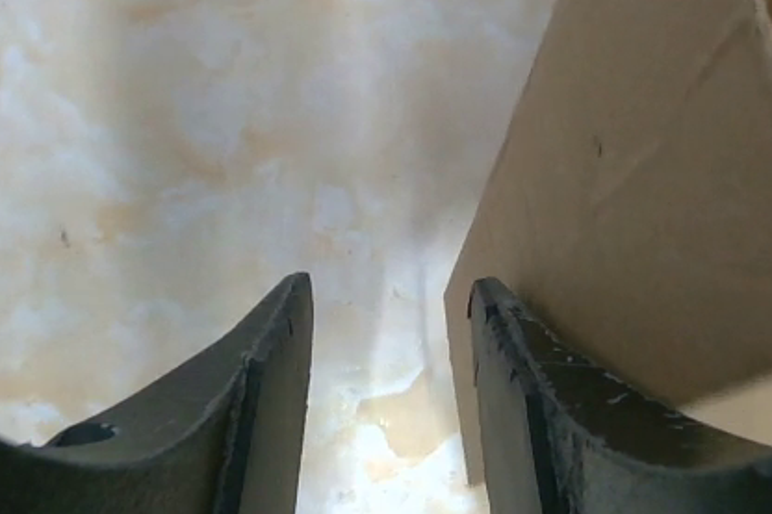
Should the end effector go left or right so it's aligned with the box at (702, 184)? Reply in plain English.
The box is positioned to the gripper's right.
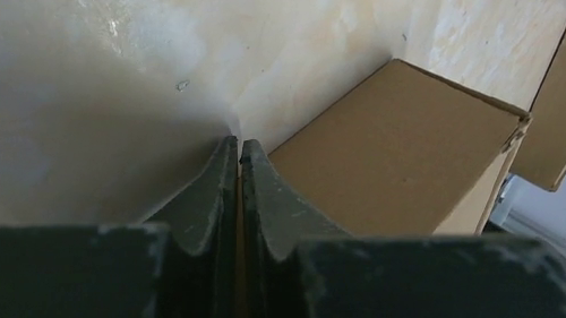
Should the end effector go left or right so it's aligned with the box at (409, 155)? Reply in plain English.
The box at (409, 155) is positioned to the gripper's right.
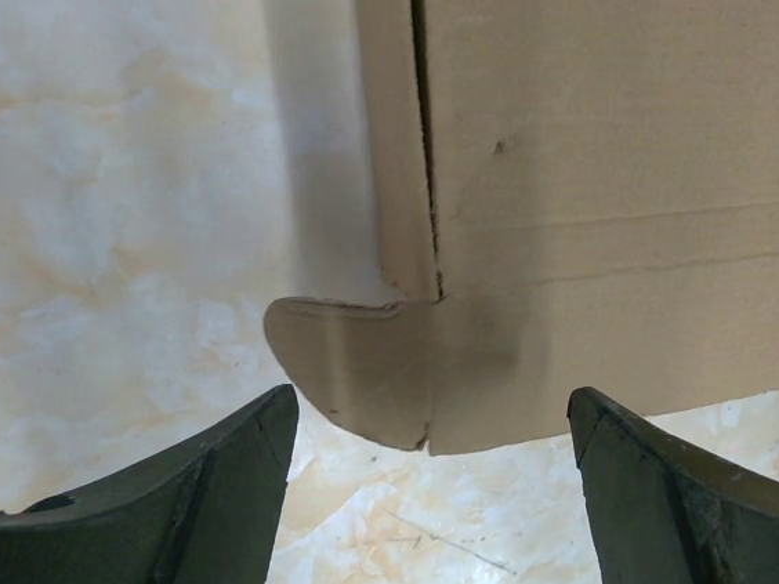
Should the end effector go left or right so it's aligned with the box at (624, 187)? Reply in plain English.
The box is positioned to the gripper's right.
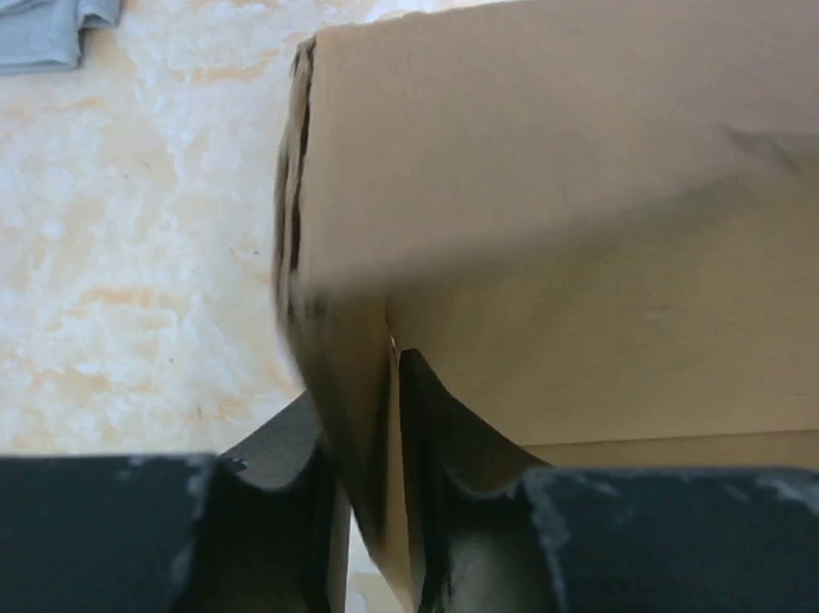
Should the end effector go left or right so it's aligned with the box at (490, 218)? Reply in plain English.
The box is positioned to the gripper's right.
